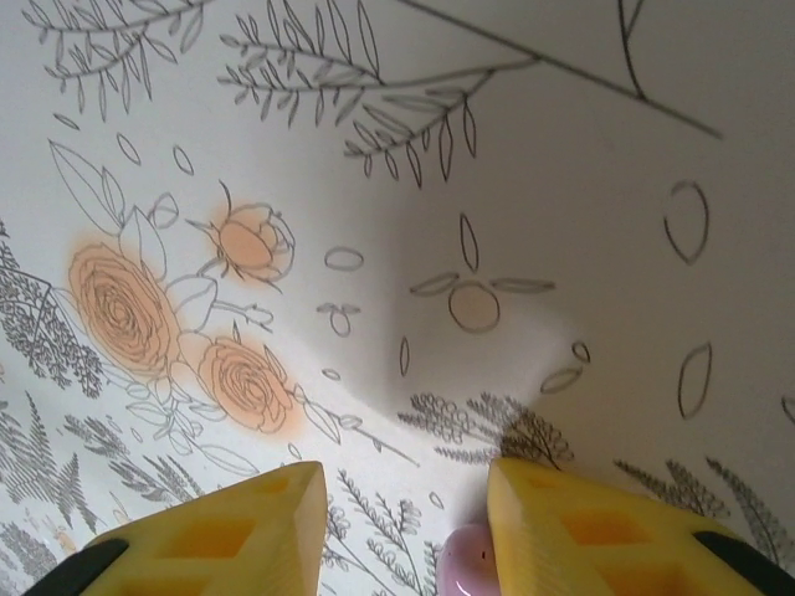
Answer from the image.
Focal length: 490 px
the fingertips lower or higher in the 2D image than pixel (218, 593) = higher
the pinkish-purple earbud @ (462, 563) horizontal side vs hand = right
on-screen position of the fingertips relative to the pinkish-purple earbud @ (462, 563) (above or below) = above
